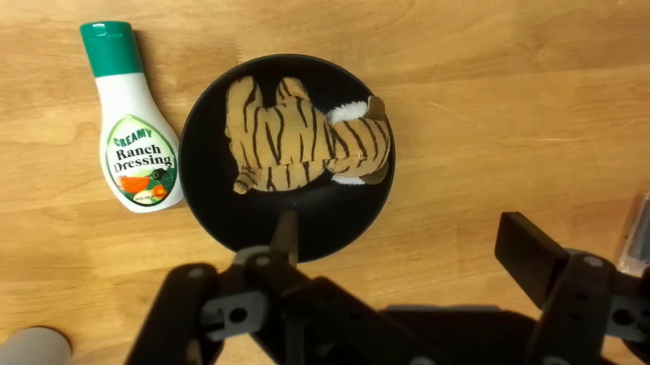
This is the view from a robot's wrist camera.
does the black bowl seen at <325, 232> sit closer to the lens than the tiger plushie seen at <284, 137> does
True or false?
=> False
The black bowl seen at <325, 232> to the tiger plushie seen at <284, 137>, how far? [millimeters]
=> Roughly 122 mm
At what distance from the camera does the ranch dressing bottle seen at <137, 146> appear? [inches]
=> Roughly 11.5 in
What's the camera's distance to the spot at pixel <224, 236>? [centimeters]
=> Roughly 31.6 cm
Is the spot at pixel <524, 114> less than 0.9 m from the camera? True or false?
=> True
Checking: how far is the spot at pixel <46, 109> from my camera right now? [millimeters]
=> Roughly 310 mm
